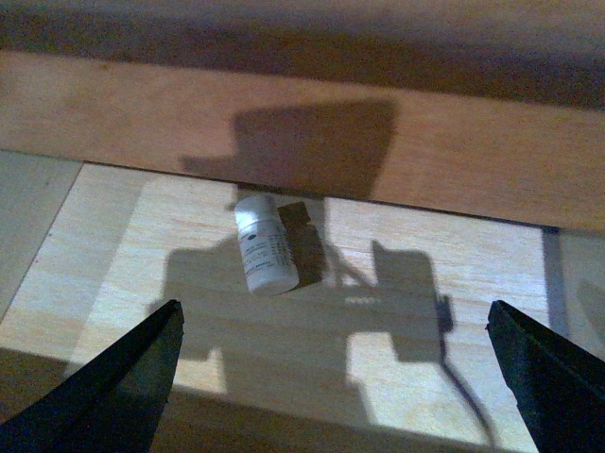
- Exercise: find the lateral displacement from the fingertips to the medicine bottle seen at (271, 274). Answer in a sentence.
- The left-right offset of the medicine bottle seen at (271, 274) with respect to the end effector is 2.5cm left.
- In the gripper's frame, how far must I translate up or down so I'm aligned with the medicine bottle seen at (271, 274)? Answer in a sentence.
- In the gripper's frame, the vertical correction needed to align with the medicine bottle seen at (271, 274) is 5.5cm down.
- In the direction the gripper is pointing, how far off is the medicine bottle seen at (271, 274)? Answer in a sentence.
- Counting only the direction the gripper points, the medicine bottle seen at (271, 274) is ahead of the jaw tips by 9.2cm.
